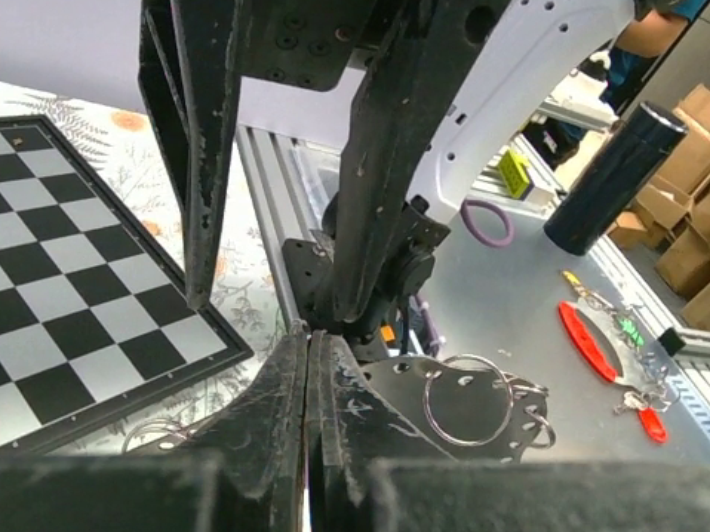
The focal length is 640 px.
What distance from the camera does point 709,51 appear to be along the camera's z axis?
12.495ft

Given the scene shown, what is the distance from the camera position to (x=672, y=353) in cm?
79.3

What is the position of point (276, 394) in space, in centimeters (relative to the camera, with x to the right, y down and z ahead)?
(-1.3, 2.0, 10.0)

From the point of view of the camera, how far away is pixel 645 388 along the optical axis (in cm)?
70.6

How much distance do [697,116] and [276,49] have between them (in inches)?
157.14

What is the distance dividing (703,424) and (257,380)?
735mm

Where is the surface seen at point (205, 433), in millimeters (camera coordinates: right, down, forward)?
(-20, 23, 85)

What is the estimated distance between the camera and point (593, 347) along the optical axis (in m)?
0.71

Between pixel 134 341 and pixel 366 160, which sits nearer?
pixel 366 160

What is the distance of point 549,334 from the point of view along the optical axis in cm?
70.9

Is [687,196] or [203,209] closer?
[203,209]

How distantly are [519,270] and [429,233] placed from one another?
35.3 cm

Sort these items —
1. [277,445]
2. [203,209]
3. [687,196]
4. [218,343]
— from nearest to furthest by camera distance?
[277,445]
[203,209]
[218,343]
[687,196]

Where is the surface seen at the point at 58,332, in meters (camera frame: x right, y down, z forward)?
(-0.195, 0.044, 0.408)

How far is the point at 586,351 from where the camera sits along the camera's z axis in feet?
2.30

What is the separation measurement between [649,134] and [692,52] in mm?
3573

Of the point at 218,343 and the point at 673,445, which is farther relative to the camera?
the point at 673,445

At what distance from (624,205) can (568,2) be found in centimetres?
49.5

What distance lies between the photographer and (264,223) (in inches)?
25.13

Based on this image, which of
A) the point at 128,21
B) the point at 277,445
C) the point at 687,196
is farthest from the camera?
the point at 687,196

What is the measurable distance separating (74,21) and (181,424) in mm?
447

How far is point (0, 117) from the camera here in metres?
0.55

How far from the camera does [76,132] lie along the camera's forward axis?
2.013 feet
